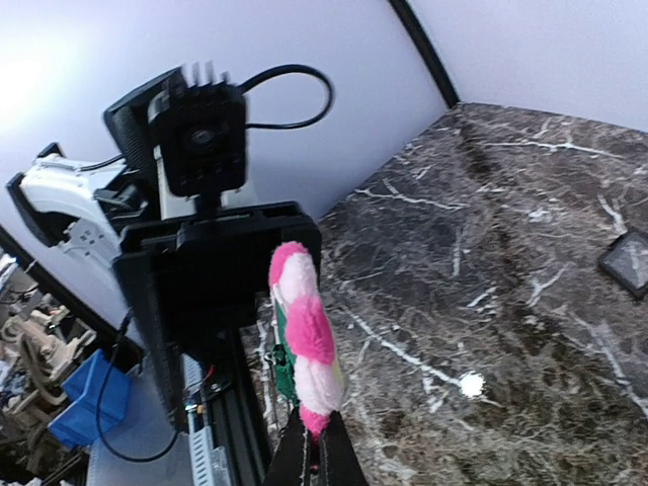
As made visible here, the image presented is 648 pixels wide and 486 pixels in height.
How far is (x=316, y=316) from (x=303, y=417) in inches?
1.03

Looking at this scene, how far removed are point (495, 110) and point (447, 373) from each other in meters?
0.56

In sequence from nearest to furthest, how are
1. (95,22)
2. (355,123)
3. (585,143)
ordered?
(585,143), (95,22), (355,123)

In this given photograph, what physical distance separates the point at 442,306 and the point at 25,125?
80.4 cm

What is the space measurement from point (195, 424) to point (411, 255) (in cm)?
43.7

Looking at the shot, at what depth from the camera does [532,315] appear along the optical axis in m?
0.32

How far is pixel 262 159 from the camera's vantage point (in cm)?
69.1

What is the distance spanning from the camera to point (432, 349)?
36.5 cm

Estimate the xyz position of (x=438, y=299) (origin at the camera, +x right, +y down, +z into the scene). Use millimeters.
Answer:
(155, 69, 411)

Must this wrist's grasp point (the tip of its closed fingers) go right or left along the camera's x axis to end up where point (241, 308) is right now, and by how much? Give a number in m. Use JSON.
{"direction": "left", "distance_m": 0.035}

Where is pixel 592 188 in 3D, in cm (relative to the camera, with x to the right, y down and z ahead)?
(37.2, -7.3, 35.7)

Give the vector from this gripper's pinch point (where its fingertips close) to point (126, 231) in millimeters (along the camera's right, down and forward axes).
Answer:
(-96, -58, 64)

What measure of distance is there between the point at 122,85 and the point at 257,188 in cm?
35.2

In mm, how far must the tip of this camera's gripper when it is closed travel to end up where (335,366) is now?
25

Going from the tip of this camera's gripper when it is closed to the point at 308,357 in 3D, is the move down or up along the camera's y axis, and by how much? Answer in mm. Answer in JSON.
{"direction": "up", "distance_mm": 24}

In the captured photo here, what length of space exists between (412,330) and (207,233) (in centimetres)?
31.8

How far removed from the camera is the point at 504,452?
23.9 cm

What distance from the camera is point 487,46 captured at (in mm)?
553

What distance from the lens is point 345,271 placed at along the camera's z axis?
1.834 ft

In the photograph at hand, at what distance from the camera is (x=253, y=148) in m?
0.68

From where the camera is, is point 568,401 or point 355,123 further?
point 355,123

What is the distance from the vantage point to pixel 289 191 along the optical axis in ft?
2.40

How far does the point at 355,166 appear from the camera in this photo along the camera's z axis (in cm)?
76.7

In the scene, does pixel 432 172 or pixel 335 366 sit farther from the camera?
pixel 432 172

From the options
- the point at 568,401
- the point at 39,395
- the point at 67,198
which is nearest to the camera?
the point at 568,401

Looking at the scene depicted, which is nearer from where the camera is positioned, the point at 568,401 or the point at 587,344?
the point at 568,401

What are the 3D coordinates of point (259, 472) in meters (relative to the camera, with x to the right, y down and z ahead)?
(-0.069, 0.287, 0.367)
